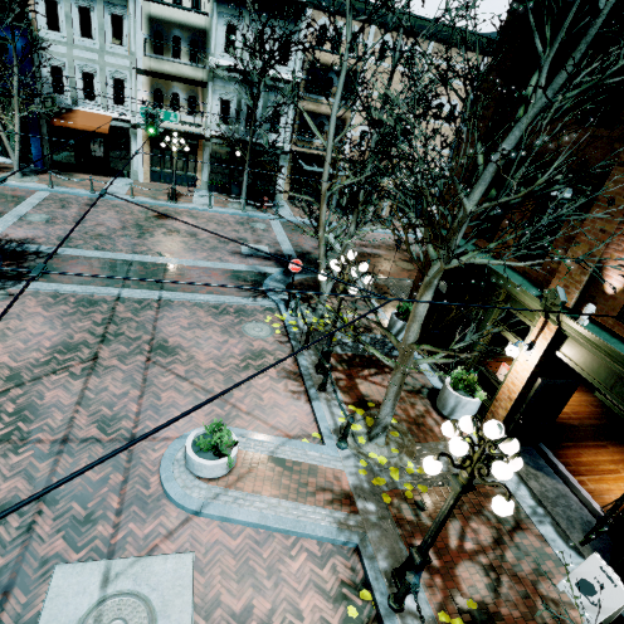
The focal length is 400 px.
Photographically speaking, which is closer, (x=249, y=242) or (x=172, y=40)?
(x=249, y=242)

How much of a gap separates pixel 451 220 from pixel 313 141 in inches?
895

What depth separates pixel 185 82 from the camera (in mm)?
24530

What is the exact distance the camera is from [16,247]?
15.0m

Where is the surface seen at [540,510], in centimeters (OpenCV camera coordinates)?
(495, 432, 869)

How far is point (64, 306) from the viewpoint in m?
12.2

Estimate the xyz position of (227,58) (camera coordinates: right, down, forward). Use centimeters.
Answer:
(-504, -1483, 2433)

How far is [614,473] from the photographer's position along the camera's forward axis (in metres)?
10.2

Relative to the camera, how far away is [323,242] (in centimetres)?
1300

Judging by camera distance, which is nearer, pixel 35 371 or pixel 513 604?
pixel 513 604

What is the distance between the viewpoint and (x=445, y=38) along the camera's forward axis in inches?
1041

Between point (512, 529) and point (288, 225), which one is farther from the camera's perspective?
point (288, 225)

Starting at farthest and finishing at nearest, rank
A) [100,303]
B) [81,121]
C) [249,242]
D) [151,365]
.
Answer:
[81,121] → [249,242] → [100,303] → [151,365]

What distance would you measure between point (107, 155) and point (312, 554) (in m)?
26.3

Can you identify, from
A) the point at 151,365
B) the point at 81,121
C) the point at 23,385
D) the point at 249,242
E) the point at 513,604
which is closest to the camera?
the point at 513,604

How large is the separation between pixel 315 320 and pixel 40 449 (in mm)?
8895

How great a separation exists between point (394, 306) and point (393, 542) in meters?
10.6

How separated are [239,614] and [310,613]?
1099mm

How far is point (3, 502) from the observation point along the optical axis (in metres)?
6.59

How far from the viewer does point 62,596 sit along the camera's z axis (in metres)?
5.56

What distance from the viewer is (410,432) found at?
1011cm

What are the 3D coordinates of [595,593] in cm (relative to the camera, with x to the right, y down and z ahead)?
(472, 470, 662)

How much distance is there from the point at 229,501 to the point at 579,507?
25.2 ft
